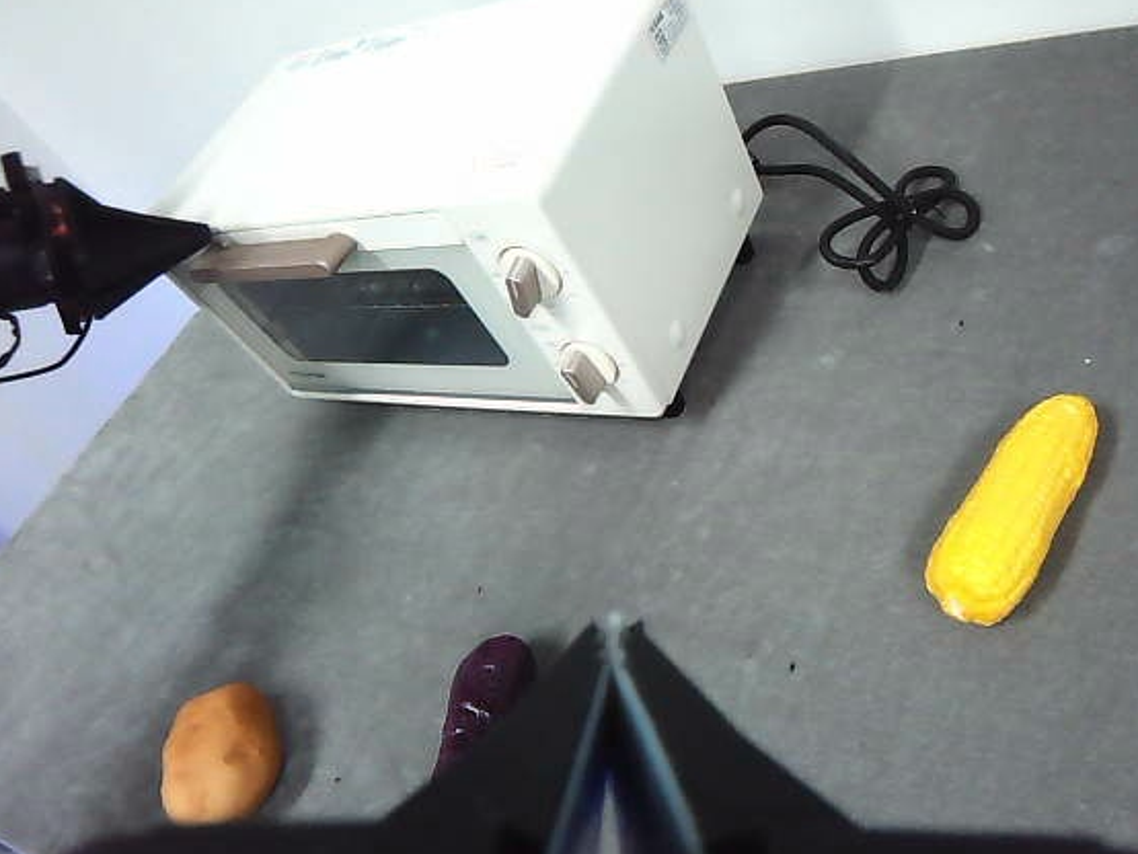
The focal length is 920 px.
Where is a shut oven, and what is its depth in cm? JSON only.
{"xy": [469, 202], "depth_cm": 46.4}
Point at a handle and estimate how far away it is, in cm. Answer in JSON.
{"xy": [276, 257], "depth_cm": 55.4}
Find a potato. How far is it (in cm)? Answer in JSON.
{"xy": [224, 756], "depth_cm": 52.5}
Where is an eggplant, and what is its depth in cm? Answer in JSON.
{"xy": [487, 696], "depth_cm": 48.7}
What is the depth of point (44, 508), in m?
0.878
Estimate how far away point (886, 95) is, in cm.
71.8
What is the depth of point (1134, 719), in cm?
39.2
